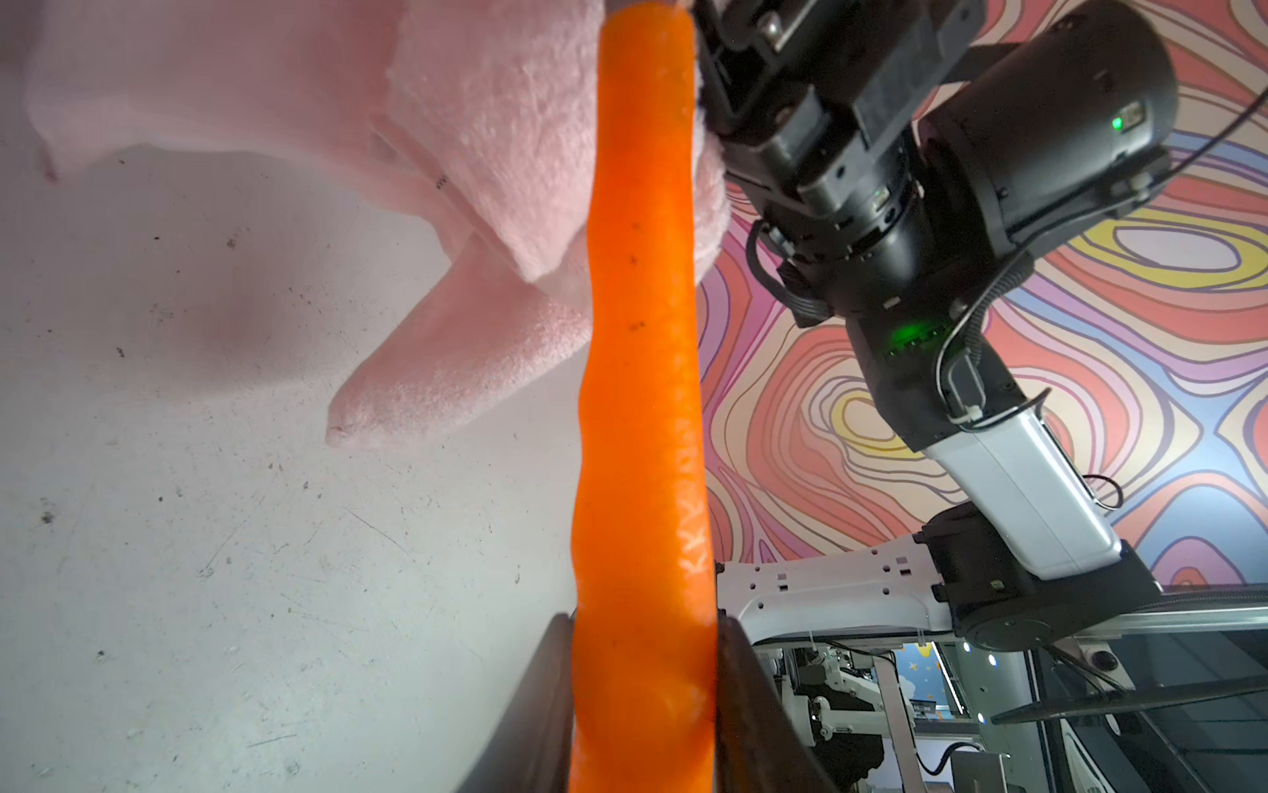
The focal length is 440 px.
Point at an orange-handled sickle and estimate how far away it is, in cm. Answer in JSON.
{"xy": [644, 637], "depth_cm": 6.8}
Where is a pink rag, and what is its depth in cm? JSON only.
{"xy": [433, 100], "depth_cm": 9.0}
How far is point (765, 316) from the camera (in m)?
0.690
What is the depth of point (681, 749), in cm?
6.3
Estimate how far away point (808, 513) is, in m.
0.740
